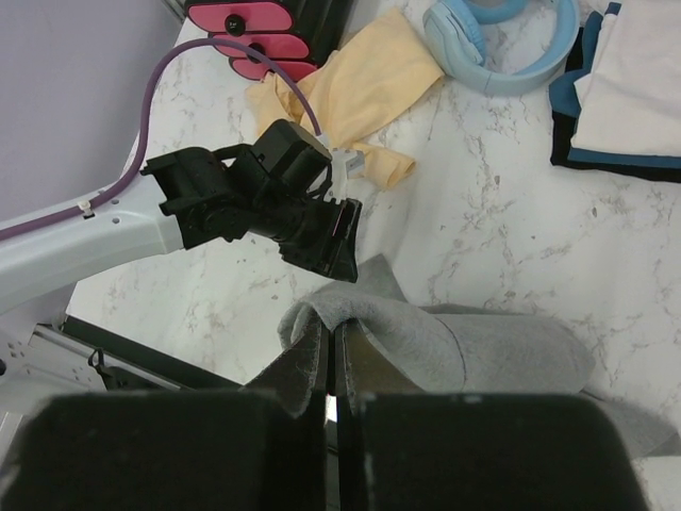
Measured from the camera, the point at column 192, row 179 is 14 in away.
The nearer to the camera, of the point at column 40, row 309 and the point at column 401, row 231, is the point at column 401, row 231.
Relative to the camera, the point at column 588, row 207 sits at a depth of 21 in.
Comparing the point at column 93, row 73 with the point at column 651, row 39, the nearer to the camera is the point at column 651, row 39.
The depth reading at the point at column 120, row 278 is 30 in.
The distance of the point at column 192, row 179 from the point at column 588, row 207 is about 19 in.
